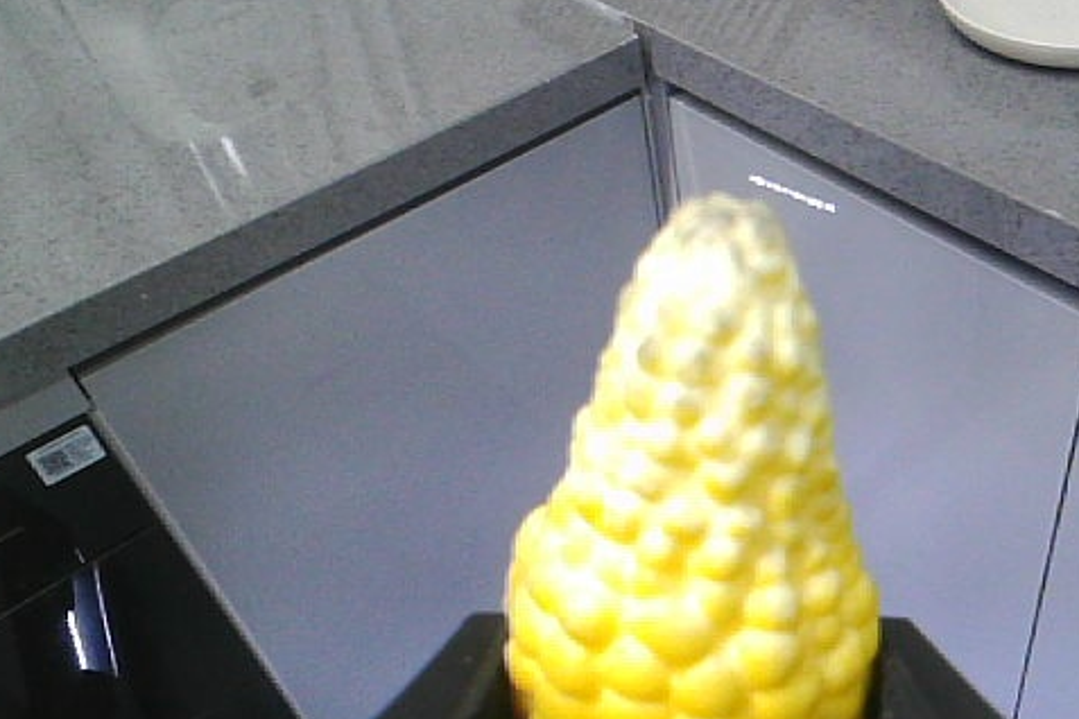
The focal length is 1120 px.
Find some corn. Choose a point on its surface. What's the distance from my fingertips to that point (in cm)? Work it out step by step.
Where the fingertips would meet: pixel (694, 695), depth ≈ 12.0 cm
Corn: pixel (691, 595), depth ≈ 9.7 cm
Forward = object depth − fingertip depth = 9.7 − 12.0 = -2.3 cm
Right of the fingertips ≈ 0.0 cm
Down from the fingertips ≈ -1.4 cm
Total distance = √(forward² + right² + down²) = √((-2.3)² + 0.0² + (-1.4)²) = 2.7 cm
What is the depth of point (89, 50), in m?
0.909
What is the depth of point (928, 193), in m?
0.699
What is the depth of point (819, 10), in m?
0.832
